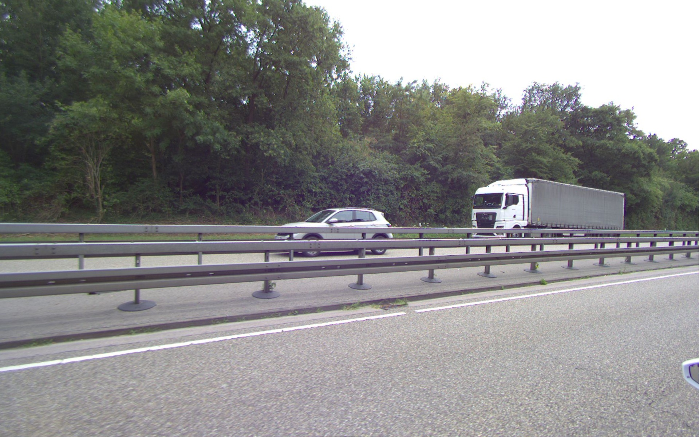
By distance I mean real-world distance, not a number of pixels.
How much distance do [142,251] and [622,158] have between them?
53.1 m

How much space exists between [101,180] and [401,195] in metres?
20.7

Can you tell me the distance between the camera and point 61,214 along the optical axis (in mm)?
18824

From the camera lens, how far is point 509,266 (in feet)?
34.6

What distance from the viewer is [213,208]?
23.1 m

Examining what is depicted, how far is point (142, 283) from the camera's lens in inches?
207

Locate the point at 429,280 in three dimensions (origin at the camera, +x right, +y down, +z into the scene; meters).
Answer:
(1.77, 1.30, 8.25)

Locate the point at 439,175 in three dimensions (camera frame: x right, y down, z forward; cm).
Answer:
(762, -385, 3139)

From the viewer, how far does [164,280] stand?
5369 mm

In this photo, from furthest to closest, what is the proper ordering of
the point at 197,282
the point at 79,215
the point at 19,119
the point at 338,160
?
1. the point at 338,160
2. the point at 79,215
3. the point at 19,119
4. the point at 197,282

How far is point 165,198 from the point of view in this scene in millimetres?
21007

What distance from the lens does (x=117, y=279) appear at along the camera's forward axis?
16.8 feet

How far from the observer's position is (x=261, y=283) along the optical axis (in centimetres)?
650

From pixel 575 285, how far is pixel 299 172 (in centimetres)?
2186

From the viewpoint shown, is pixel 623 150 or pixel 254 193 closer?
pixel 254 193

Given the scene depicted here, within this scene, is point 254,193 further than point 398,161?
No

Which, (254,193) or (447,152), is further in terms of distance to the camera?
(447,152)

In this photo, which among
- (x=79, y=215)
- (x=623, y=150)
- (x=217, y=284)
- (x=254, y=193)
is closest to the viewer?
(x=217, y=284)

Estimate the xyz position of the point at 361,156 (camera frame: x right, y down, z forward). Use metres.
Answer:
(0.74, -5.08, 29.23)

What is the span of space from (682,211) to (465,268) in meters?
82.4

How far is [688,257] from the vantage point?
15633 millimetres

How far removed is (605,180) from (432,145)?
29006 mm

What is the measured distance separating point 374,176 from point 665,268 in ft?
62.4
